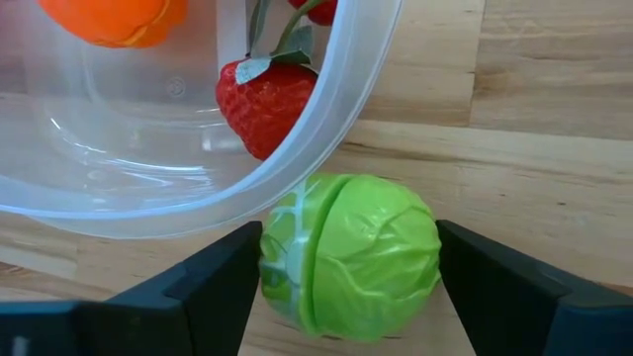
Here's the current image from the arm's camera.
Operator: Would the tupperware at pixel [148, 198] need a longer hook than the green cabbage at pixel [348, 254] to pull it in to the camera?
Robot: Yes.
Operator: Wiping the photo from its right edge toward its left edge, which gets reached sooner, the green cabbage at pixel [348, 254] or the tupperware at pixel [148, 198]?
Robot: The green cabbage.
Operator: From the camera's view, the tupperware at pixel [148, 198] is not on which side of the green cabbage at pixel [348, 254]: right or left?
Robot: Right.
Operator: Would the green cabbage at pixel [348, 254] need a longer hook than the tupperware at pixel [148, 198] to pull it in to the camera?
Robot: No.
